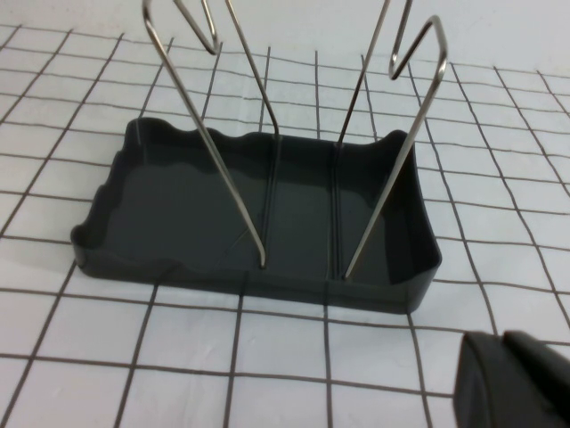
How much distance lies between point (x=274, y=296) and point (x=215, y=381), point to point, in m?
0.061 m.
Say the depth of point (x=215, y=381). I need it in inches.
10.5 in.
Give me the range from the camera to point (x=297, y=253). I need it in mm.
341 mm.
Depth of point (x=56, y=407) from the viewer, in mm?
249 mm.
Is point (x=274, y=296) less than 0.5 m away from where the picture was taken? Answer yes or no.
Yes.
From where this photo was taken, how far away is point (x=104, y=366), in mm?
268 mm.
